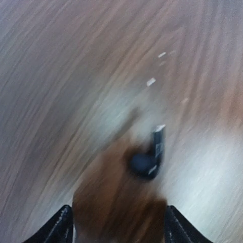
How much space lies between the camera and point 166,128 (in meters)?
0.101

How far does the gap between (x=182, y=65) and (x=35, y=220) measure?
14.9cm

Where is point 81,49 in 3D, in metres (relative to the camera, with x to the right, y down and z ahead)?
(-0.028, -0.052, 0.111)

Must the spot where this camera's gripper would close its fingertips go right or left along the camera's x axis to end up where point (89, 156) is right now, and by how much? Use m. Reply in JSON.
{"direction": "left", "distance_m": 0.018}

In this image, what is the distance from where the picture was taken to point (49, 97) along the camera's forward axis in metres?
0.108

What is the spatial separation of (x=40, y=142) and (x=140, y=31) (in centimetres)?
10.4

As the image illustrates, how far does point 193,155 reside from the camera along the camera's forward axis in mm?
98

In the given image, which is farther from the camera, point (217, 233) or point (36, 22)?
point (36, 22)

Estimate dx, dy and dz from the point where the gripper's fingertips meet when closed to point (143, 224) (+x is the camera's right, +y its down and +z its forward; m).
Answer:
(0.016, 0.009, 0.002)

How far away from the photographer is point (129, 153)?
0.100 meters

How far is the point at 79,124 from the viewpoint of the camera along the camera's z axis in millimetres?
104

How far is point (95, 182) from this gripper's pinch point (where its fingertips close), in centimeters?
2.5

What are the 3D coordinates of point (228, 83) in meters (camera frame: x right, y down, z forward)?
(0.076, -0.028, 0.103)

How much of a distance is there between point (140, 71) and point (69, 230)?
0.107 m

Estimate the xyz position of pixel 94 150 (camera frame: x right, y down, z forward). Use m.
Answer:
(-0.016, 0.018, 0.101)

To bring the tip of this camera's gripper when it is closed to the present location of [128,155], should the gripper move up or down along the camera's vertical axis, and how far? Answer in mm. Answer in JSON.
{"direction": "up", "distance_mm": 36}

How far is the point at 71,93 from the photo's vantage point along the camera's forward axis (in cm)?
10.7

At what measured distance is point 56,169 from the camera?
10.1 centimetres

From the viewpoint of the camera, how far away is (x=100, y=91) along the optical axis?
10.6 cm

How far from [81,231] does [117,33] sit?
0.139 meters

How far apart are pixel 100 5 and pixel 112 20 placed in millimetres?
20

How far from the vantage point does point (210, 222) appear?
0.091 metres

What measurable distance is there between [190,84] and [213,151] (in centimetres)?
4.6
